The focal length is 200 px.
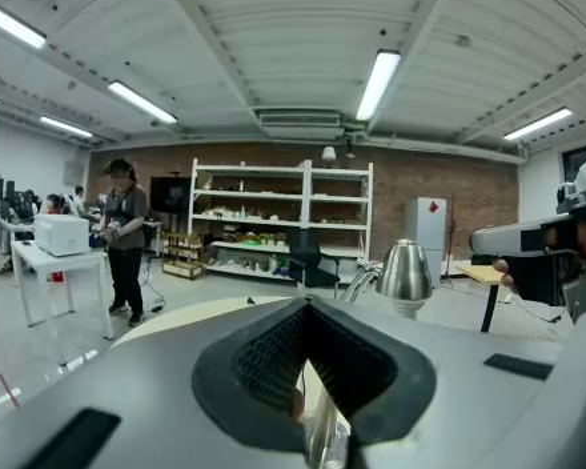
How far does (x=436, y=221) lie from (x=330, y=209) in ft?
5.744

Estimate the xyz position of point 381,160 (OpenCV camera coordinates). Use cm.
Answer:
(160.2, -130.5, 325.6)

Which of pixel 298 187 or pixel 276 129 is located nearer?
pixel 276 129

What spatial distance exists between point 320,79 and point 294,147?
151.3cm

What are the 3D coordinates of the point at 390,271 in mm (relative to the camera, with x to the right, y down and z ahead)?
(98, 39, 192)

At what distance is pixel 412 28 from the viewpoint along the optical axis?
966mm

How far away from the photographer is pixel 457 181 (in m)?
3.091

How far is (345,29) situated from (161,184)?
12.685ft

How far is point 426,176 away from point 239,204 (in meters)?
3.508

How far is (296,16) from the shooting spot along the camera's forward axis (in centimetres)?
108.6

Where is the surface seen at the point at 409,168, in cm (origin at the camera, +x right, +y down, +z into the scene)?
(213.8, -115.9, 320.5)

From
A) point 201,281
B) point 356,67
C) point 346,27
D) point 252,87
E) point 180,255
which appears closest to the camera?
point 346,27

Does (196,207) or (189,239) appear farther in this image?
(196,207)

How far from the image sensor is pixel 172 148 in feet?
12.091

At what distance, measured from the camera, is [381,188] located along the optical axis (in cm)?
330.8

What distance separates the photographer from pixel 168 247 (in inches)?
127.58

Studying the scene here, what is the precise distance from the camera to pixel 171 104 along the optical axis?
2.618 meters

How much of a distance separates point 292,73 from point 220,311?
8.097ft

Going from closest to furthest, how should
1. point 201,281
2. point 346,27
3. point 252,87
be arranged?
point 346,27 → point 252,87 → point 201,281

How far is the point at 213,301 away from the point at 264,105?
2677 millimetres

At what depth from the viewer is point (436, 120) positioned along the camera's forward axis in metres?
2.532

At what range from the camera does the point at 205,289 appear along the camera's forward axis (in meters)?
2.640

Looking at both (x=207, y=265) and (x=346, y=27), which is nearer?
(x=346, y=27)
